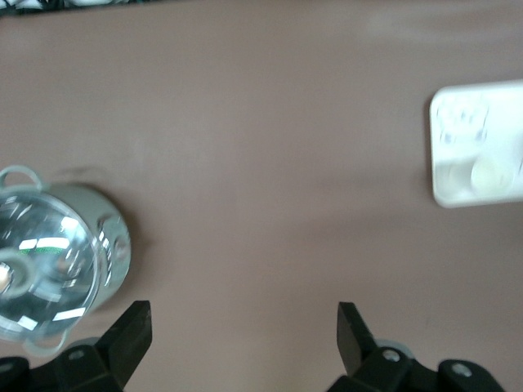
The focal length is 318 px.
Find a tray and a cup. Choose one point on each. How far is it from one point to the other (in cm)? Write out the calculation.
Tray: pixel (457, 192), depth: about 62.8 cm
Cup: pixel (489, 173), depth: about 62.7 cm
Gap across the image: about 7.3 cm
Depth gap = 62.8 - 62.7 = 0.1 cm
Straight-line distance = sqrt(gap across the image^2 + depth gap^2) = sqrt(7.3^2 + 0.1^2) = 7.3 cm
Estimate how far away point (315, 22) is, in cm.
59.6
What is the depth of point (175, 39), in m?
0.593
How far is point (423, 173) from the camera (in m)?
0.627
